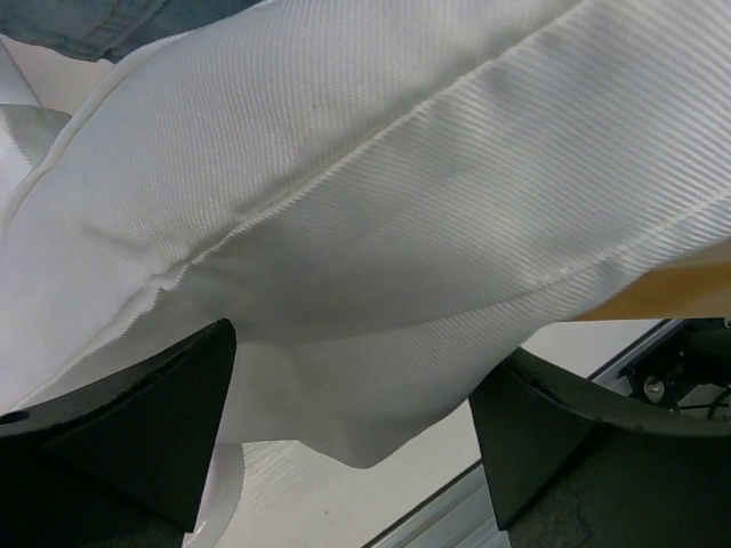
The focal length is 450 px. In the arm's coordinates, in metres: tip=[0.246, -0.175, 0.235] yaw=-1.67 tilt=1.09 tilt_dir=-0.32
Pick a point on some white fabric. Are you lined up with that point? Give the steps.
White fabric: at (366, 207)
Spot straight below the gripper: (348, 330)
Offset right in the image ≈ -0.016 m (as if seen from straight overhead; perspective puts the point's pixel right of the landing spot)
Offset up in the image ≈ 0.025 m
Image right, in the arm's axes = (cos(yaw), sin(yaw)) = (cos(-1.67), sin(-1.67)) = (-0.099, -0.995)
Image up, in the arm's axes = (-sin(yaw), cos(yaw)) = (0.995, -0.099)
Move = offset right × image right + offset up × image up = -0.016 × (-0.099, -0.995) + 0.025 × (0.995, -0.099) = (0.026, 0.013) m
Target = tip + move = (0.246, -0.175) + (0.026, 0.013) = (0.272, -0.162) m
Distance to move = √(0.026² + 0.013²) = 0.029 m
Lined up (within 0.02 m)? 0.029 ≥ 0.02, so no
